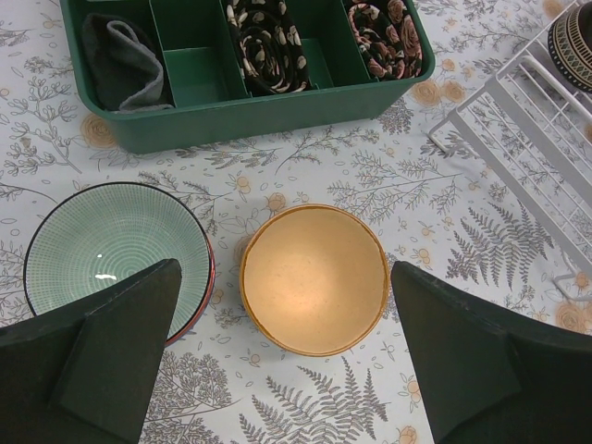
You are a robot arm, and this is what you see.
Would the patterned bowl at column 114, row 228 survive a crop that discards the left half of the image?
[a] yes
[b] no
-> b
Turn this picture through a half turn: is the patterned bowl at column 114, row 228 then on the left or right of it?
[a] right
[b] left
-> a
